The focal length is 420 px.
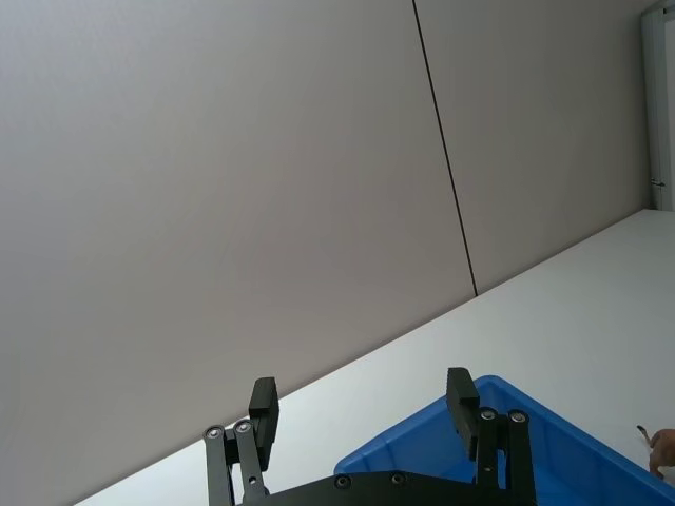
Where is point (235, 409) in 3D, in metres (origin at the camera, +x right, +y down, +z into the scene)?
(-0.139, 0.219, 0.557)

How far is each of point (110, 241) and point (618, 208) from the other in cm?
87.0

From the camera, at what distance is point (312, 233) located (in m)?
0.56

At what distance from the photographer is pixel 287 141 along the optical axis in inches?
20.71

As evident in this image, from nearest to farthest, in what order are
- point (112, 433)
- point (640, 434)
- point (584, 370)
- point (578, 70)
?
point (640, 434), point (584, 370), point (112, 433), point (578, 70)

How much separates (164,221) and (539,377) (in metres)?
0.47

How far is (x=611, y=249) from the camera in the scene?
702 mm

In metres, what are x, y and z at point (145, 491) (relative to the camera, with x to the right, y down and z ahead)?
(-0.224, 0.283, 0.474)

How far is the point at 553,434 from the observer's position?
0.33 meters

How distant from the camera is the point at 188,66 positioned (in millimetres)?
467

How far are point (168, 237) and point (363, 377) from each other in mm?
311

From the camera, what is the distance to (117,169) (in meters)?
0.46

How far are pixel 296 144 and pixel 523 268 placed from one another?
45.8 centimetres

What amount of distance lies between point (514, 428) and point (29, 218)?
0.49 m

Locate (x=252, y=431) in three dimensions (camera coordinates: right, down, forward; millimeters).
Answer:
(-33, 71, 159)

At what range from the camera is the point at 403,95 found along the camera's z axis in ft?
1.90

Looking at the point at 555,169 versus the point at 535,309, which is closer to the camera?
the point at 535,309

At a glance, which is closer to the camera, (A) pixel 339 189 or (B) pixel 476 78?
(A) pixel 339 189

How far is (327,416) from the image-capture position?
1.678 feet

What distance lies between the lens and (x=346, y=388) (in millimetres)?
553

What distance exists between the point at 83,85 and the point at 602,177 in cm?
82.8

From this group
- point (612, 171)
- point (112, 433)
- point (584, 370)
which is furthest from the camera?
point (612, 171)

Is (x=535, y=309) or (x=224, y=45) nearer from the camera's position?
(x=224, y=45)
